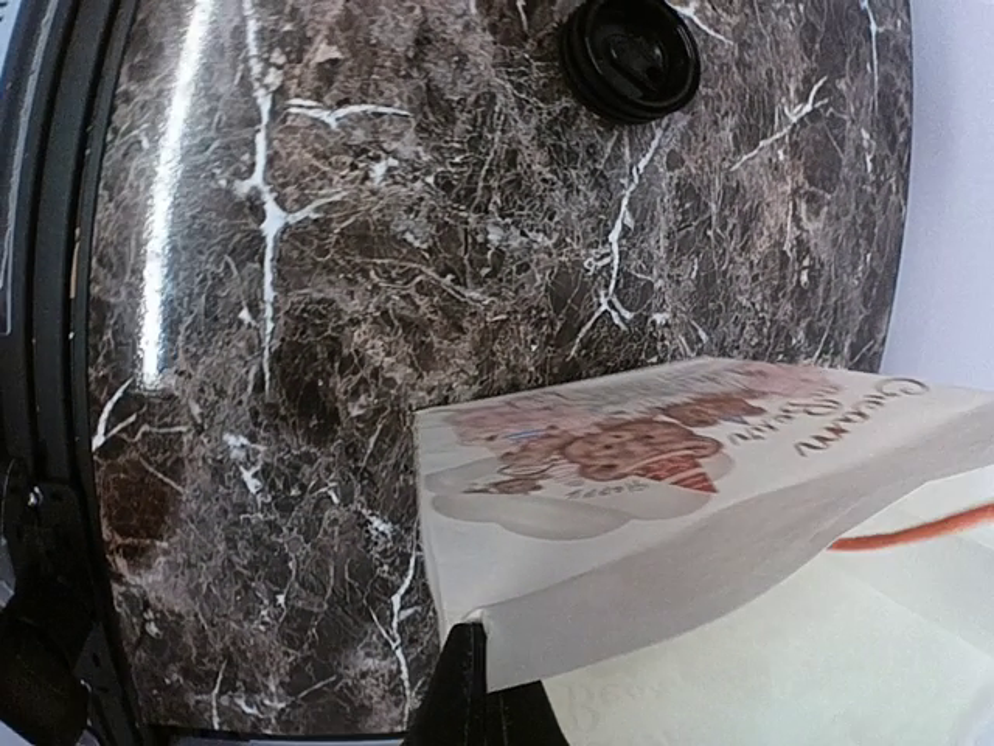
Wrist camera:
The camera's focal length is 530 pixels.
- To line the tool tip up with the black lid, do you move up or down in the image?
- Should be up.
- Determine the left-right offset of the black lid from the fingertips.
- Looks like 9.1 centimetres right.
- Along the direction of approach, how far does the black lid lie ahead of the tips?
- 28.1 centimetres or so.
